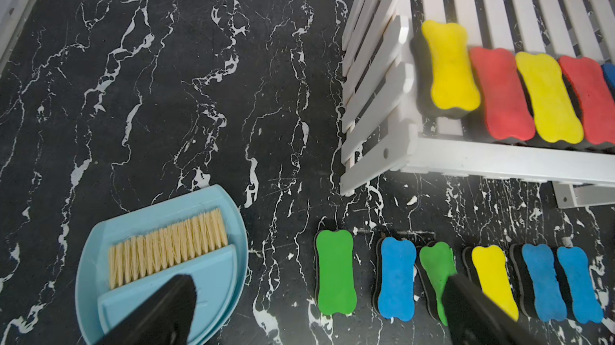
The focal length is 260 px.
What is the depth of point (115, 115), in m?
0.296
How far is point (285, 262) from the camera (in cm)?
27.5
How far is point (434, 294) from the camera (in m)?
0.276
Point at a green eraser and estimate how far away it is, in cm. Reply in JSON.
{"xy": [338, 298], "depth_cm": 25.4}
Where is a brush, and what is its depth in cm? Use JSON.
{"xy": [141, 255], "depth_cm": 24.9}
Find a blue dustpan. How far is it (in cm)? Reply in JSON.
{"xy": [217, 270], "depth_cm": 25.1}
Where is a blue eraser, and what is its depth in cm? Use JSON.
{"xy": [570, 255], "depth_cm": 29.9}
